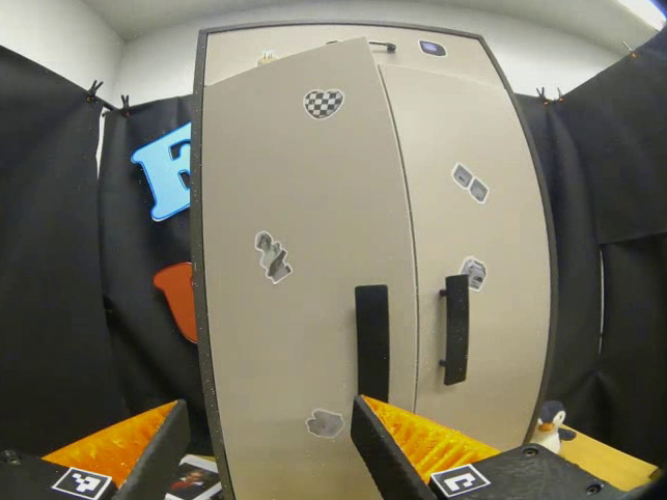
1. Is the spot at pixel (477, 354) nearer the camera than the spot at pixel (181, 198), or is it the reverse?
The spot at pixel (477, 354).
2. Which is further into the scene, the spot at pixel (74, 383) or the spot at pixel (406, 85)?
the spot at pixel (74, 383)
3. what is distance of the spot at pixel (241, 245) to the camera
I'd say 364 millimeters.
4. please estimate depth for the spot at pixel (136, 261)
The spot at pixel (136, 261) sits about 941 millimeters away.
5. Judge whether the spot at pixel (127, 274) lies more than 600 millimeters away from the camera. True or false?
true
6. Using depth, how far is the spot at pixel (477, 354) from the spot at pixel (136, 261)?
I get 998 millimeters.
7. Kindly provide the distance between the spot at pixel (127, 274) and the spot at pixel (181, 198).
Estimated: 331 millimeters.
